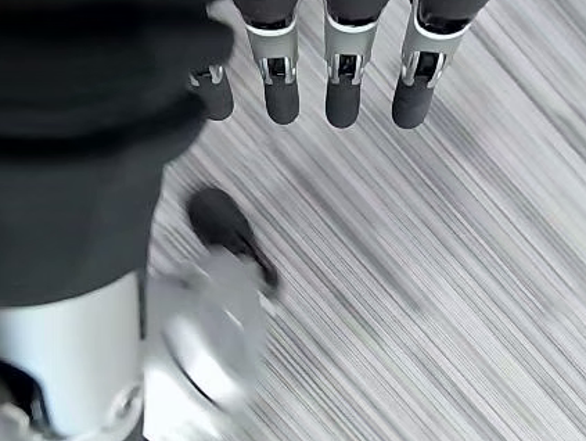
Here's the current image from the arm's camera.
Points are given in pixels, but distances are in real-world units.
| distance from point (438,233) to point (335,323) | 18.9 cm |
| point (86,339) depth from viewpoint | 9.8 cm |
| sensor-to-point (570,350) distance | 60.6 cm |
